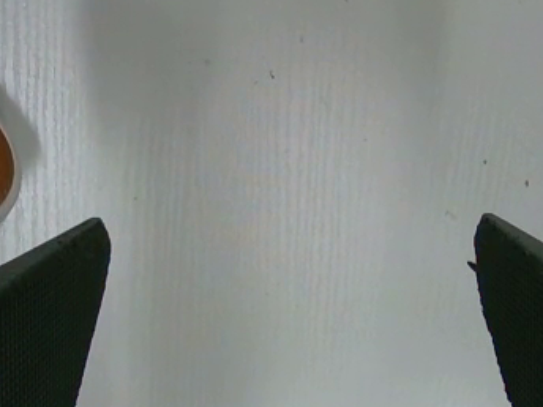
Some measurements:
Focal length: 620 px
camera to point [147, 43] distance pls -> 248 mm
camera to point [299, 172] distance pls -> 281 mm
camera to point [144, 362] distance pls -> 296 mm
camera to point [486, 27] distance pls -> 278 mm
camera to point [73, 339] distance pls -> 131 mm
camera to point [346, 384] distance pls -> 327 mm
